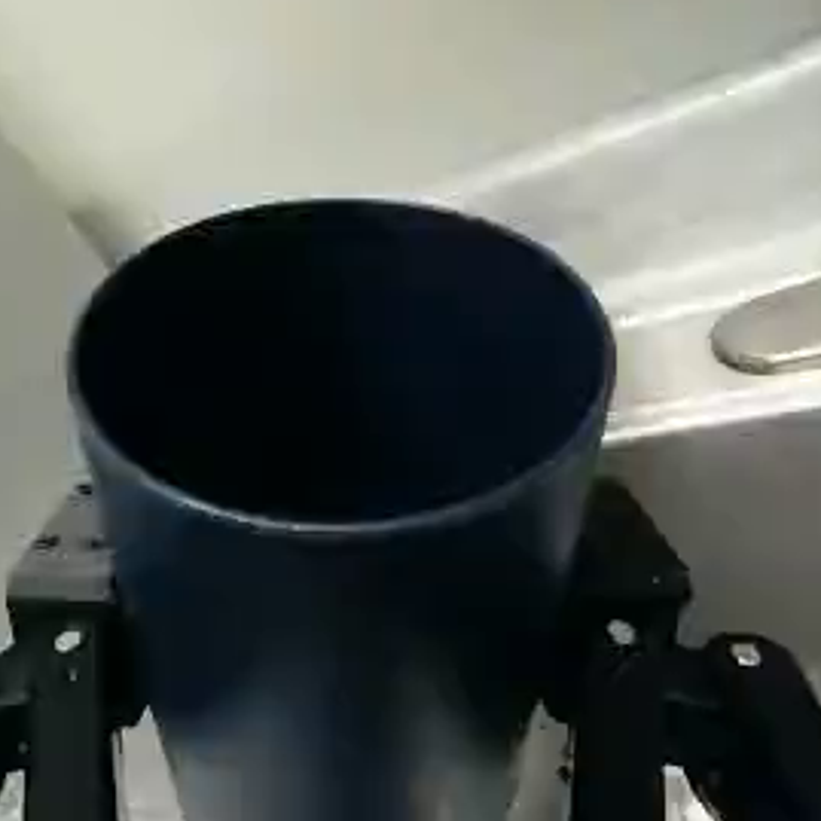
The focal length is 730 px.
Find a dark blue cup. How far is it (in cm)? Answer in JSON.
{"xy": [343, 398], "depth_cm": 16.9}
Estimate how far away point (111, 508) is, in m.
0.10
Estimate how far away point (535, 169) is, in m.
0.42
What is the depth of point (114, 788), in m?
0.10
